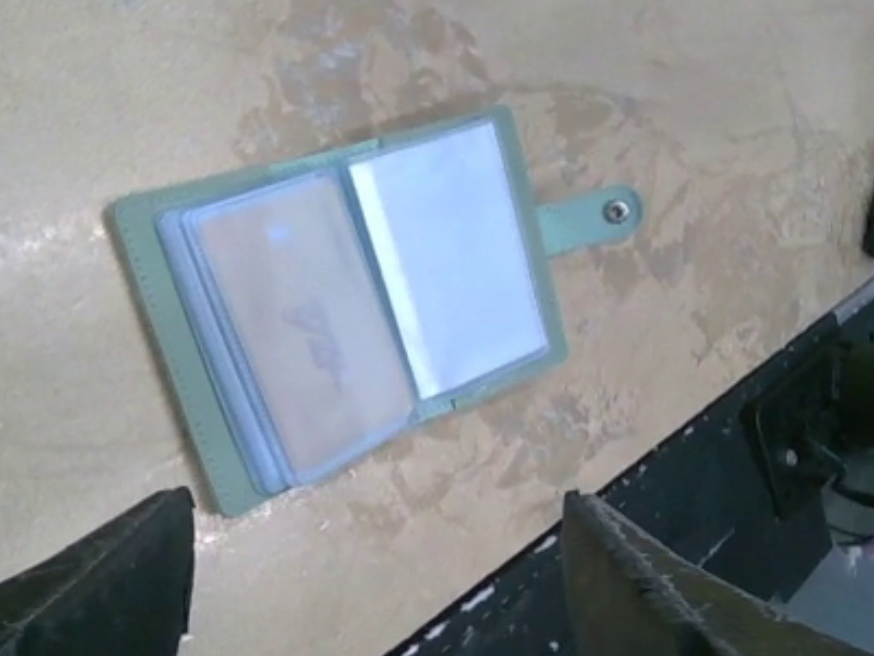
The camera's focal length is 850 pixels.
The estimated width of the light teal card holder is 0.102 metres.
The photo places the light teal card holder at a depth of 0.268 metres.
